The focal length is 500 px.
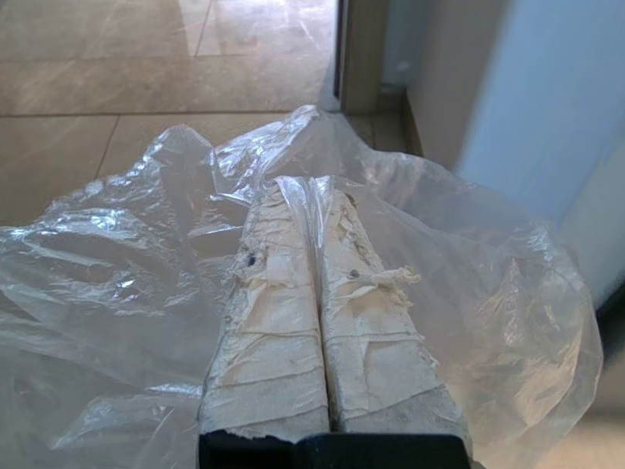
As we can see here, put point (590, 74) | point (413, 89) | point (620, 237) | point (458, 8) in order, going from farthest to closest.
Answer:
1. point (413, 89)
2. point (458, 8)
3. point (620, 237)
4. point (590, 74)

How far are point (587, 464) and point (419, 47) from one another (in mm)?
767

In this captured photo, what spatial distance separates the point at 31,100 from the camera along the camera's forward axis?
1225 mm

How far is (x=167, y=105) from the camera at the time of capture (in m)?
1.212

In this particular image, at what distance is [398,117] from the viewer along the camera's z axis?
118.0 centimetres

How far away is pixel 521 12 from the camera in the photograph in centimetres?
56.4

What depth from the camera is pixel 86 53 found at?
1.358m

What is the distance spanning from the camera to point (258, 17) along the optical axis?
4.827ft

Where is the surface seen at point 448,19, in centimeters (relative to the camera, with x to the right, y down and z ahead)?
(21.8, -35.0, 82.6)

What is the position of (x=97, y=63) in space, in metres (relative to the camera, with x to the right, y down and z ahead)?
(-0.607, -0.482, 1.330)

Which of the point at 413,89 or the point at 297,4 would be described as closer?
the point at 413,89

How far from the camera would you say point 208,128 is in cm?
115.2

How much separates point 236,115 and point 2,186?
556 millimetres

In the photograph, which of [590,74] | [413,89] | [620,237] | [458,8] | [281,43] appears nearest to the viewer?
[590,74]

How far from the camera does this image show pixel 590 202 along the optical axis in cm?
46.1

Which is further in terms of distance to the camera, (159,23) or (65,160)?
(159,23)

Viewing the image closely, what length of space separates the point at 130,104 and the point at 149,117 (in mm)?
77

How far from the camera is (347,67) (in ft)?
3.593

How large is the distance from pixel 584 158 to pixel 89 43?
4.570 ft

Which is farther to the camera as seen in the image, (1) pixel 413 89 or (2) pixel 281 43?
(2) pixel 281 43

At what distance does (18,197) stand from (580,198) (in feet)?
3.393

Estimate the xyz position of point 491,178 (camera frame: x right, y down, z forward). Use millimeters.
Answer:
(227, -73, 664)

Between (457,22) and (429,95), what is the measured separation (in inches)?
7.20
